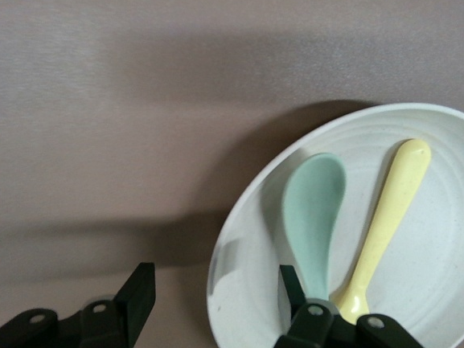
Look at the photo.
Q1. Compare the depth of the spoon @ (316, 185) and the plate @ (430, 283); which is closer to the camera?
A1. I'd say the spoon.

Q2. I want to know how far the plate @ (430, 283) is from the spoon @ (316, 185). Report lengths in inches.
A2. I'd say 5.4 in.

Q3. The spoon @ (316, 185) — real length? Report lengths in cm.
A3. Around 7.3 cm, longest side.

